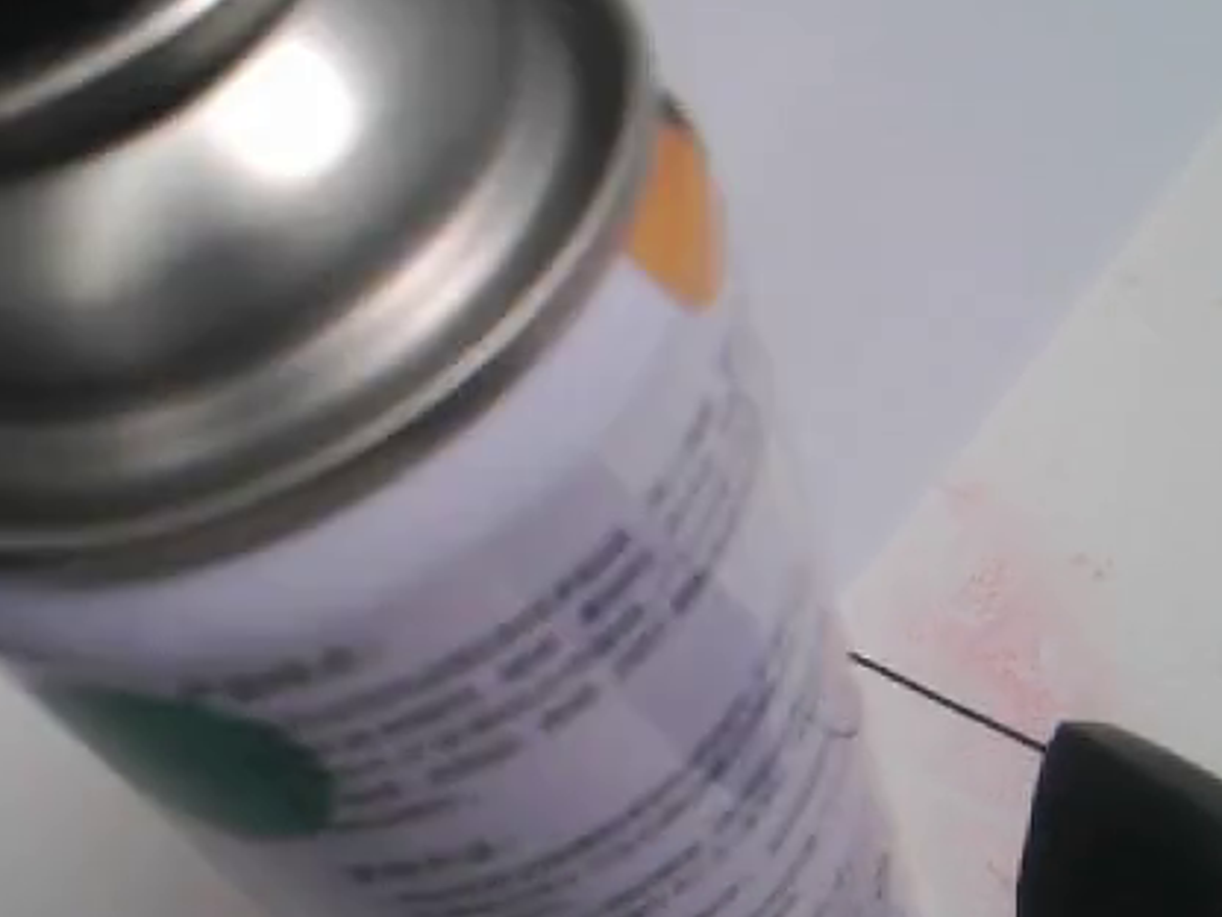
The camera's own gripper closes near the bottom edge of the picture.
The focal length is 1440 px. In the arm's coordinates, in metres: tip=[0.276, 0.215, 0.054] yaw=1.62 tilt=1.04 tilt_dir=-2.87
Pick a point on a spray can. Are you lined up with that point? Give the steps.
Spray can: pixel (283, 368)
Where the gripper would land if it went straight down: (426, 901)
Error right in the image ≈ 0.012 m (measured in the arm's xy plane; from this camera angle, the point appears left of the landing spot)
Error up in the image ≈ 0.004 m
Image right, in the arm's axes = (cos(yaw), sin(yaw)) = (cos(1.62), sin(1.62)) = (-0.049, 0.999)
Image up, in the arm's axes = (-sin(yaw), cos(yaw)) = (-0.999, -0.049)
Move = error right × image right + error up × image up = 0.012 × (-0.049, 0.999) + 0.004 × (-0.999, -0.049) = (-0.005, 0.012) m
Target = tip + move = (0.276, 0.215) + (-0.005, 0.012) = (0.271, 0.227) m
Distance to move = √((-0.005)² + 0.012²) = 0.013 m
Lined up (within 0.02 m)? 0.013 < 0.02, so yes
